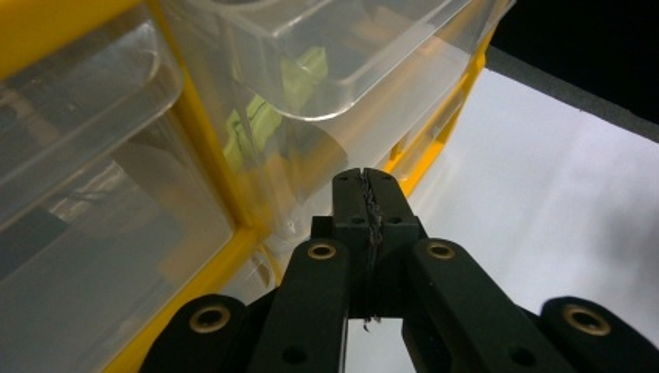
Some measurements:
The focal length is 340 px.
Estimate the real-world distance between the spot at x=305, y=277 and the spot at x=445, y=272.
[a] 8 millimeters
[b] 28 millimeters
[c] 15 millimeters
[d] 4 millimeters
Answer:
[b]
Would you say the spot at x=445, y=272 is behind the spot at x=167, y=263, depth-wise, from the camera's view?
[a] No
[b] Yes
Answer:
[a]
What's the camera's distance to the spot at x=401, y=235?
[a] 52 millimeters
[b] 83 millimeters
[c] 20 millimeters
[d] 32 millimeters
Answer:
[b]
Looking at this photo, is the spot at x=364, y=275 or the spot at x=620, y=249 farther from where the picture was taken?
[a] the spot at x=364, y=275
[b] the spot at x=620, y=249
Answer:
[b]
